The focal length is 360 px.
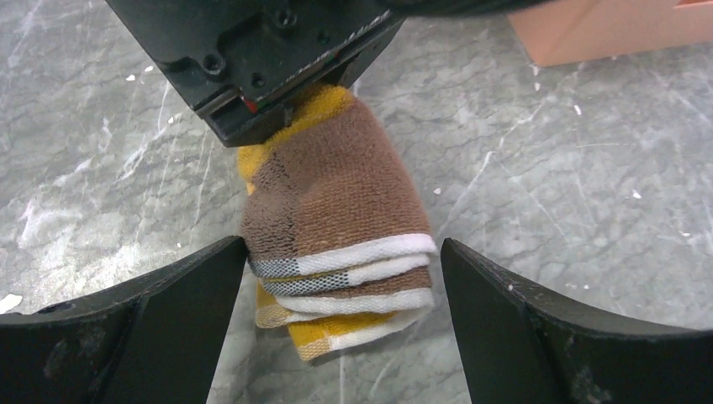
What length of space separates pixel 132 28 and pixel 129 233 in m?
0.12

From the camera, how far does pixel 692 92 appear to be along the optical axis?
0.909 ft

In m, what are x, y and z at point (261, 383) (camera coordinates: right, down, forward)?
(-0.039, 0.075, 0.152)

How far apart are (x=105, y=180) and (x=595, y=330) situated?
199mm

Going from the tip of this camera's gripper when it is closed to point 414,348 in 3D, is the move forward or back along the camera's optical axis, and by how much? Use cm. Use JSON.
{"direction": "forward", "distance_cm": 1.9}

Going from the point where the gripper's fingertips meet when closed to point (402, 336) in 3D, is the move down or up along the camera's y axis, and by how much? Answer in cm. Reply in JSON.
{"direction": "down", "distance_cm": 4.4}

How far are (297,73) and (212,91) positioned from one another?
0.02 meters

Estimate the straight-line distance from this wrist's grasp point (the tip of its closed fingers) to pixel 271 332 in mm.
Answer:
51

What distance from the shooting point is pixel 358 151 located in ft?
0.43

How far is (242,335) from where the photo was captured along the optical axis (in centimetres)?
15.8

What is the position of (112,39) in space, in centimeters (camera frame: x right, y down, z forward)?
(-13.9, -9.4, 20.4)

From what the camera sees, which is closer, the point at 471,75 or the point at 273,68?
the point at 273,68

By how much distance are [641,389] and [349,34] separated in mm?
93

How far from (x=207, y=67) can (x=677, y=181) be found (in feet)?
0.96

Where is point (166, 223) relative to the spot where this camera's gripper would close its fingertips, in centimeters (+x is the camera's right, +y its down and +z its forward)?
(-8.3, -0.8, 2.1)

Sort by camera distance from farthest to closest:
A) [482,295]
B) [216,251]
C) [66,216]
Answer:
[66,216]
[216,251]
[482,295]

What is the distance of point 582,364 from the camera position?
5.9 cm

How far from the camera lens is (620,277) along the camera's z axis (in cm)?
20.2

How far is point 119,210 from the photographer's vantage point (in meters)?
0.17

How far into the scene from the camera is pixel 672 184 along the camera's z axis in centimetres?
23.7

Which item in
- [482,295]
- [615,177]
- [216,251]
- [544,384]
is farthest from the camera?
[615,177]

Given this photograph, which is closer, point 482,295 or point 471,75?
point 482,295

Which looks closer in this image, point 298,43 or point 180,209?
point 298,43

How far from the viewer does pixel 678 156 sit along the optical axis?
0.25 metres

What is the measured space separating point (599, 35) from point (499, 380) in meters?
0.25

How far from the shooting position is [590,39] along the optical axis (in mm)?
245

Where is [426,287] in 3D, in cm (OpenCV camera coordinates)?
(2.5, 2.9, 12.8)
